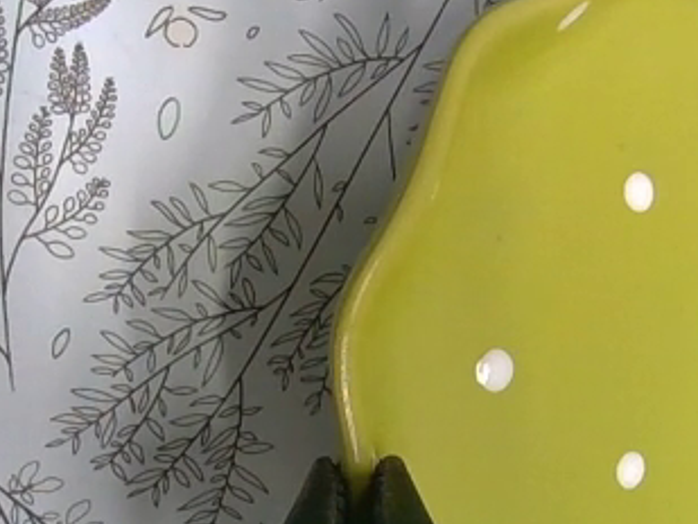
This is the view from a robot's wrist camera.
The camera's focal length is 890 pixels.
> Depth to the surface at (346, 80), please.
18.5 centimeters
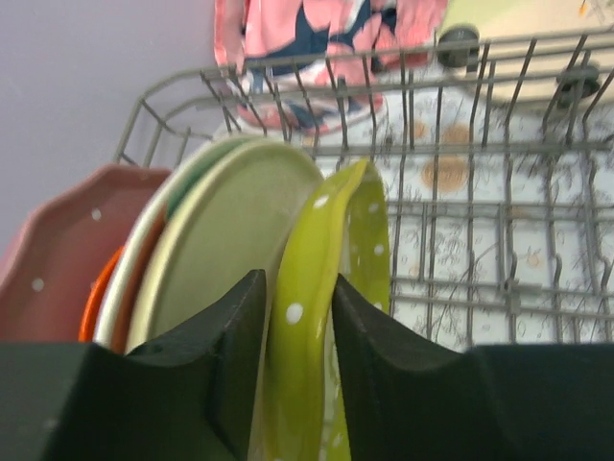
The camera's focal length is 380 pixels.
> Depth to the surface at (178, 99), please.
37.9 centimeters
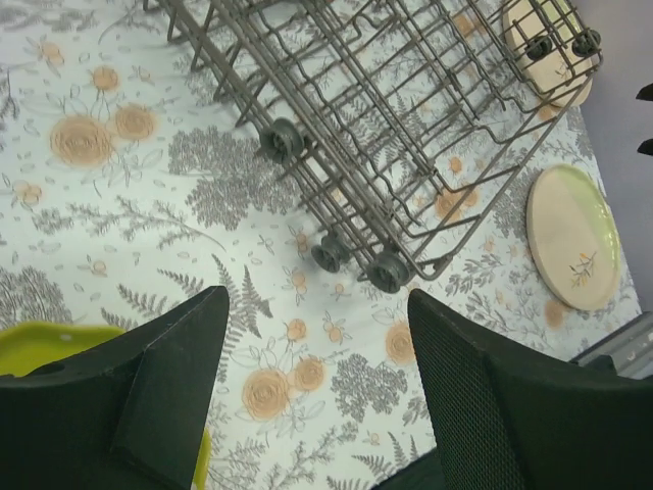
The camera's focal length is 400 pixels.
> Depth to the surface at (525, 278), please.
50.8 centimeters
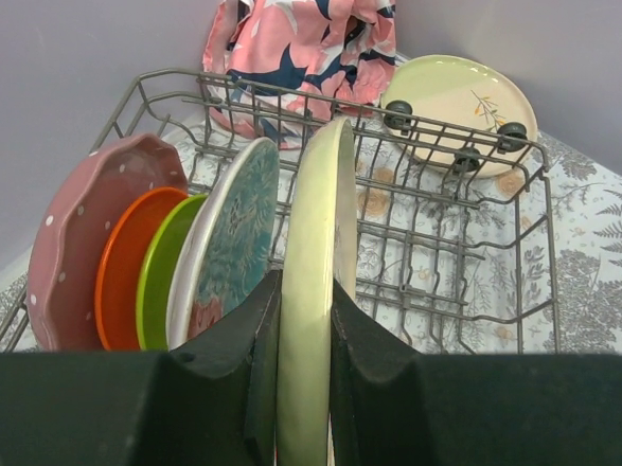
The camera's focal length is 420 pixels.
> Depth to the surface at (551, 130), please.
57.2 centimeters
